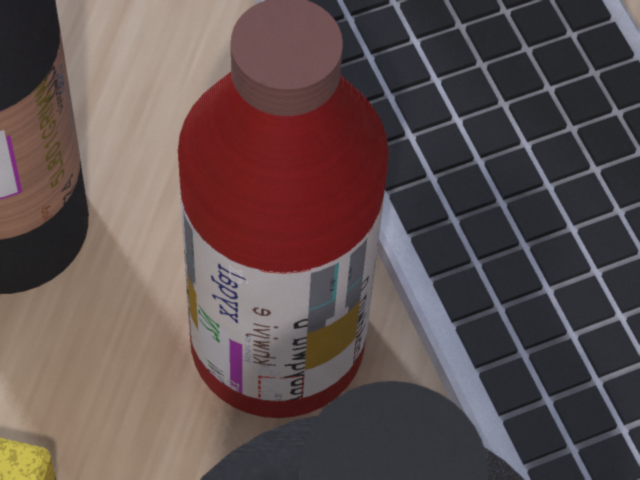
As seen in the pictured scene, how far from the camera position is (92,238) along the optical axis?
26.10 inches

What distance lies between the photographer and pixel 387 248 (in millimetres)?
650

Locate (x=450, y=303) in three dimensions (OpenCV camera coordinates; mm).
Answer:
(45, 22, 636)

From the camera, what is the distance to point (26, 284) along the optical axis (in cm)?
64.8

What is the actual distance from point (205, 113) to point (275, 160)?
0.030 metres

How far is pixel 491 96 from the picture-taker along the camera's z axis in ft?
2.226

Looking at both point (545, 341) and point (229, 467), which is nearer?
point (229, 467)

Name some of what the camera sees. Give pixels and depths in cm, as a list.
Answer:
- bottle (281, 215): 51.6 cm

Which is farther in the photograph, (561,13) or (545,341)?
(561,13)

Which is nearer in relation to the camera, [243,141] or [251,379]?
[243,141]

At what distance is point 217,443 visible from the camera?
2.054 feet

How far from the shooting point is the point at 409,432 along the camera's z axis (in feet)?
0.964

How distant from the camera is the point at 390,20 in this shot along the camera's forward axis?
0.694 metres

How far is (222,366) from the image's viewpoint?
23.96 inches

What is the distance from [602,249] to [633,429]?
0.227 ft

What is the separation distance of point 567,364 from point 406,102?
0.388ft

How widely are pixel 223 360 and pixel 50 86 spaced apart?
108 millimetres

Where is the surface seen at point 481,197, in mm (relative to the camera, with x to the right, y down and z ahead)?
(58, -15, 657)
